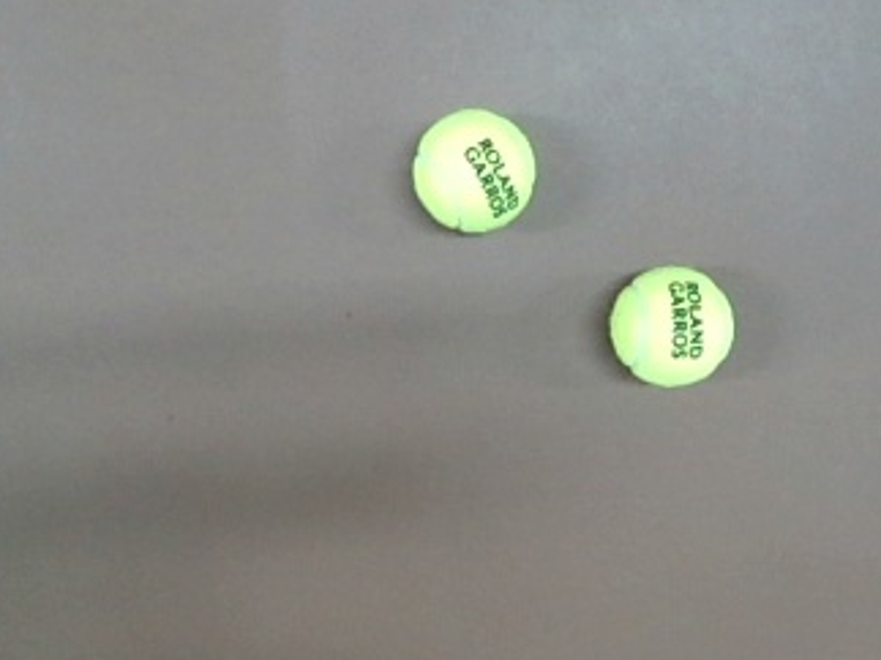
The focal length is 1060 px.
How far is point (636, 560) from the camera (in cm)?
66.7
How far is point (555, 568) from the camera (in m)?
0.669
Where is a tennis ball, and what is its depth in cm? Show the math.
Pixel: (475, 159)
Edges: (473, 110), (473, 233)
Size in the image = 233 - 110 = 123 px
True size ≈ 6.7 cm
Depth = focal length · true size / size in the image = 1060 · 6.7 / 123 = 57.7 cm
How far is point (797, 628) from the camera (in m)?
0.672
